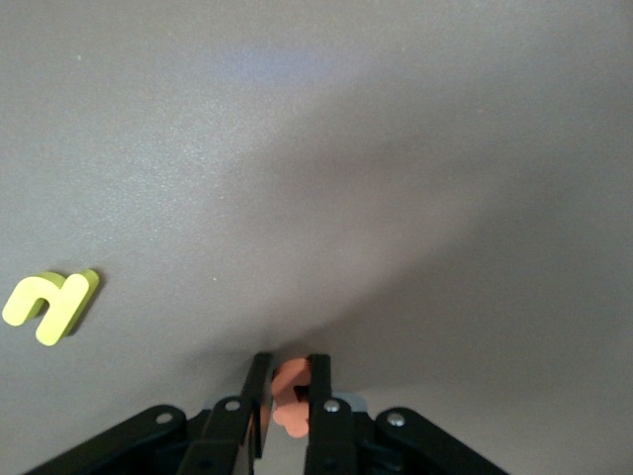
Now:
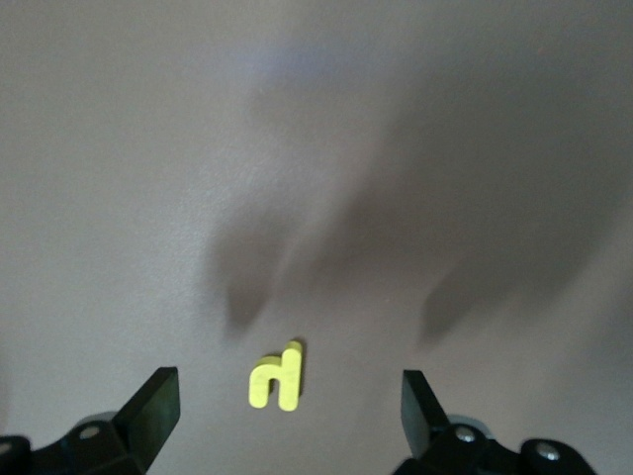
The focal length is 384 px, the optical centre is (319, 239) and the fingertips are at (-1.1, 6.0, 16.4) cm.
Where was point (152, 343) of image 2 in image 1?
out of view
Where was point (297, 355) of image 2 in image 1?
[84, 286]
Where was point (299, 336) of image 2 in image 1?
[103, 268]
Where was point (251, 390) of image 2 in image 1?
[11, 300]
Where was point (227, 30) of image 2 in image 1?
out of view
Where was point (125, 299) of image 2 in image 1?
out of view
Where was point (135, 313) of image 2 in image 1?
out of view
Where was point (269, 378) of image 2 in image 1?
[39, 296]
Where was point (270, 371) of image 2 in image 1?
[45, 289]
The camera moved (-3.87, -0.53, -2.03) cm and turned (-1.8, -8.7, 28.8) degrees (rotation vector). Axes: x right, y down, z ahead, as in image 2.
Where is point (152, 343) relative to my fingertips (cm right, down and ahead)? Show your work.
In image 1: out of view, so can't triangulate
Depth ~ 18.7 cm
Right of the camera = (x - centre x) * depth / focal length = (152 - 319) * 18.7 / 384 = -8.1 cm
Down from the camera = (y - centre y) * depth / focal length = (343 - 239) * 18.7 / 384 = 5.1 cm
From the fingertips = (right, down, depth) - fingertips = (-8.1, 5.1, 18.7) - (-1.1, 6.0, 16.4) = (-7.0, -0.9, 2.3) cm
Would closing now pinch that exact spot? no
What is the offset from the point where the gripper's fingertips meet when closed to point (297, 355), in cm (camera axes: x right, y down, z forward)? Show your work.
In image 1: (84, 286)
Lens distortion: small
With the camera's turn undone = (84, 286) rotated by (1.8, 8.7, -28.8) degrees = (201, 357)
Parallax in x = 201 - 297 = -96 px
Pixels from centre = 201 - 319 = -118 px
Depth = (focal length * move right - pixels from centre * move ahead) / parallax = (384 * (-3.87) - (-118) * (-2.03)) / (-96) = (-1486.08 - 239.54) / (-96) = -1725.62 / (-96) = 18.0 cm
Right of the camera = (x - centre x) * depth / focal length = (297 - 319) * 18.0 / 384 = -1.0 cm
Down from the camera = (y - centre y) * depth / focal length = (355 - 239) * 18.0 / 384 = 5.4 cm
From the fingertips = (right, down, depth) - fingertips = (-1.0, 5.4, 18.0) - (-1.1, 6.0, 16.4) = (0.1, -0.6, 1.6) cm
Would closing now pinch that exact spot? no
